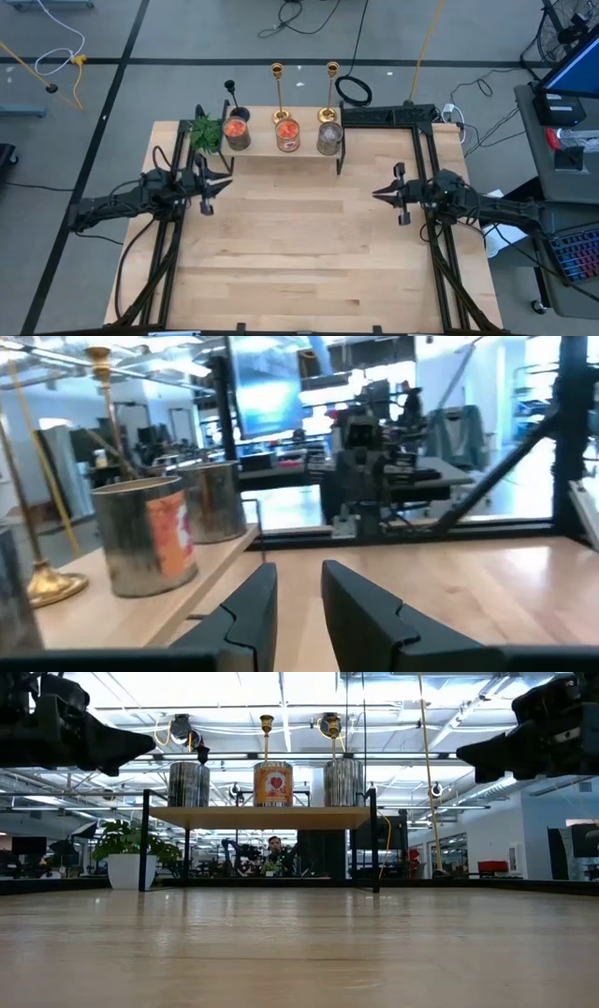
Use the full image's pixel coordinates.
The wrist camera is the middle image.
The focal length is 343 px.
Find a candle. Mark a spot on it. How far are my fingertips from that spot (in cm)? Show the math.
Where the fingertips would meet: at (295, 573), depth ~ 11.0 cm
Candle: at (145, 535), depth ~ 26.6 cm
Ahead = object depth - fingertip depth = 26.6 - 11.0 = 15.6 cm
Right of the fingertips ~ -10.3 cm
Down from the fingertips ~ -0.2 cm
Total distance = sqrt(ahead**2 + right**2 + down**2) = sqrt(15.6**2 + (-10.3)**2 + (-0.2)**2) = 18.7 cm
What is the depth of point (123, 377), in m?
4.735
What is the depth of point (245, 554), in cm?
80.0
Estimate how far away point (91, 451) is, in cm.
417.7
